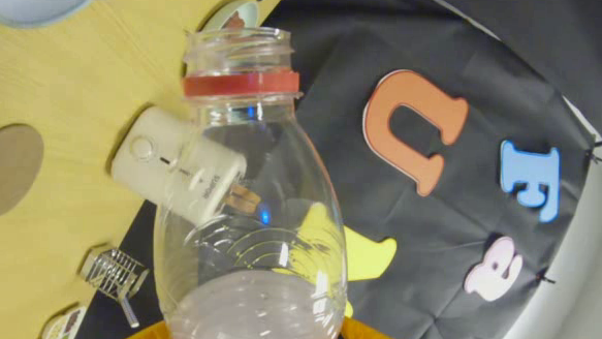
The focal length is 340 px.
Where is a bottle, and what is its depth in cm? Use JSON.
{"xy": [250, 227], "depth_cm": 9.1}
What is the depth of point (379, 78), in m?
0.852
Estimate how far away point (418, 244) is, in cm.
90.3
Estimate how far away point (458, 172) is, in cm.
91.2
